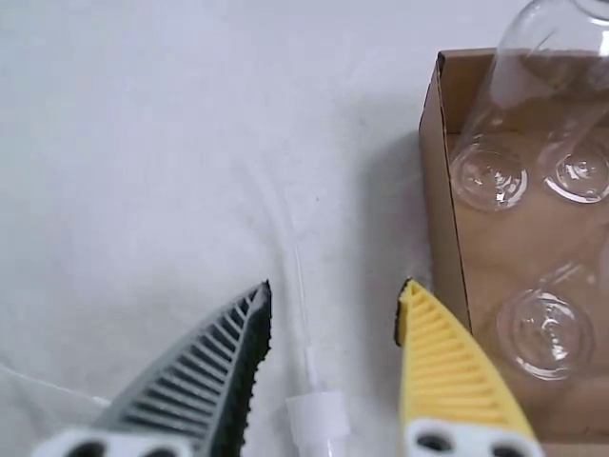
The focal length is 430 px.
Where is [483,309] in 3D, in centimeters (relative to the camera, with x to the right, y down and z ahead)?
(8.0, 3.5, 19.1)

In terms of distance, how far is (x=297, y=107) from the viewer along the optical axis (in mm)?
255

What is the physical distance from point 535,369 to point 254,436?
0.389 ft

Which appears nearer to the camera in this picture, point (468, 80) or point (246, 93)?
point (468, 80)

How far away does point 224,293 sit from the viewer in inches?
8.04

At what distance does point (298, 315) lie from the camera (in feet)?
0.645

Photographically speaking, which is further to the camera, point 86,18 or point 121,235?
point 86,18

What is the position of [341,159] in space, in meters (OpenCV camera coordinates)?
(0.020, -0.039, 0.235)

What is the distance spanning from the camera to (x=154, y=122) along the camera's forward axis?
0.258 m

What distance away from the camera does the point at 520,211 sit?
21.1 centimetres

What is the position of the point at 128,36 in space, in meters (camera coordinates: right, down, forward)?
(-0.120, -0.133, 0.296)

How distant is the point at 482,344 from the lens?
18.4 centimetres

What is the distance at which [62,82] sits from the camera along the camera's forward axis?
0.281 meters

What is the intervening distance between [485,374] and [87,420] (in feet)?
0.552

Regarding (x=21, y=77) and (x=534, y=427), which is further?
(x=21, y=77)

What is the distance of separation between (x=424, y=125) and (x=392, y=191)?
0.037 meters

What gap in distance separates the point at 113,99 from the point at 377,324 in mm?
210

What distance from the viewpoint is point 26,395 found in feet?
0.622

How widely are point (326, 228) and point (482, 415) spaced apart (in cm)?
14.5

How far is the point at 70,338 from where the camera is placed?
7.88 inches

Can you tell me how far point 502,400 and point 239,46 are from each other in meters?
0.266
